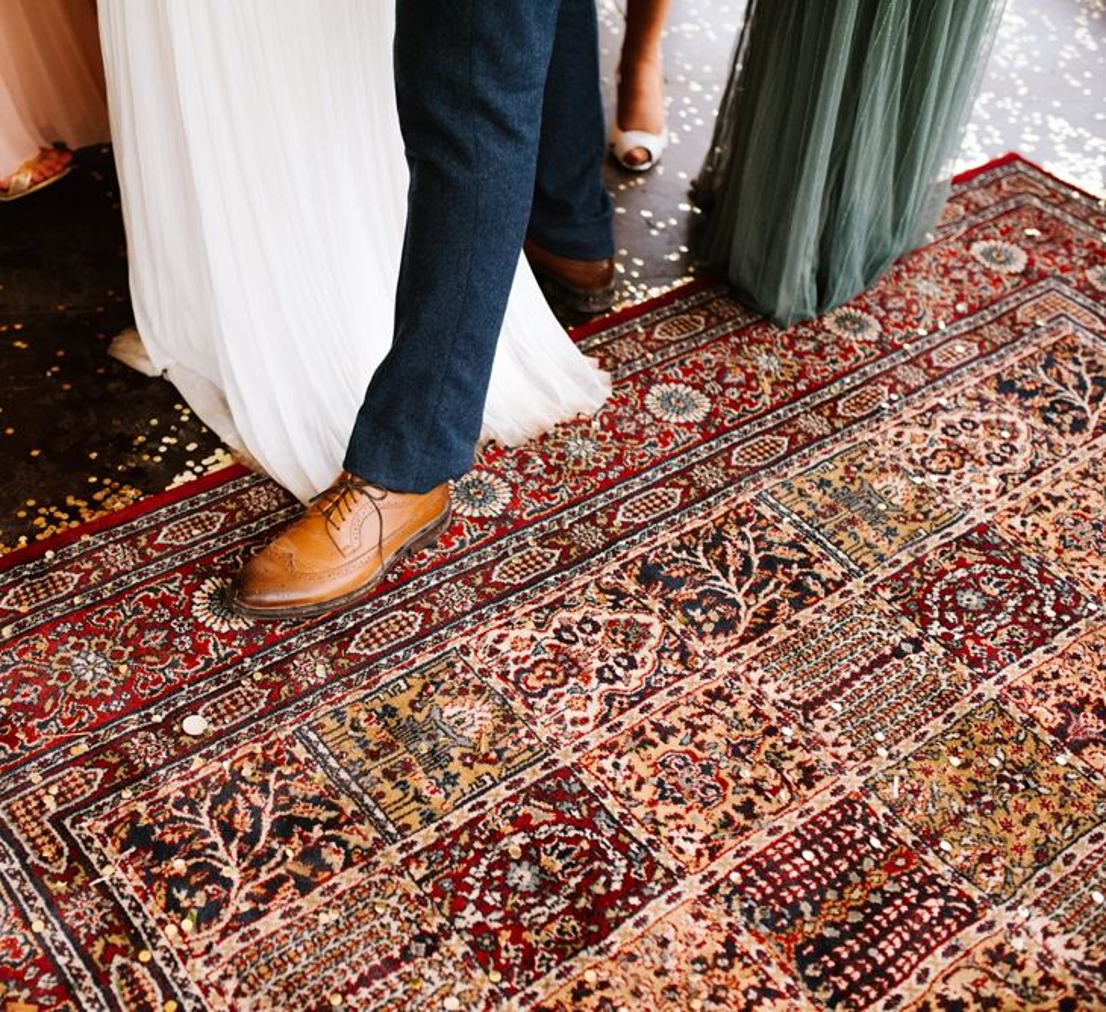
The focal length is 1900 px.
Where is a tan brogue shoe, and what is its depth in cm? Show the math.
Pixel: (338, 549)
Edges: (234, 606), (449, 490)
Span in pixels = √((449 − 234)² + (606 − 490)²) = 244 px
True span ≈ 27.0 cm
Depth = focal length × true span ÷ span in pixels = 1900 × 27.0 ÷ 244 = 210.2 cm
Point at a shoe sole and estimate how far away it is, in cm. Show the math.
Pixel: (361, 591)
Edges: (243, 617), (452, 517)
Span in pixels = √((452 − 243)² + (617 − 517)²) = 232 px
True span ≈ 26.5 cm
Depth = focal length × true span ÷ span in pixels = 1900 × 26.5 ÷ 232 = 217.0 cm
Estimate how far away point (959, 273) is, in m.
2.693
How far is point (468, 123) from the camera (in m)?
1.876
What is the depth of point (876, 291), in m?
2.647
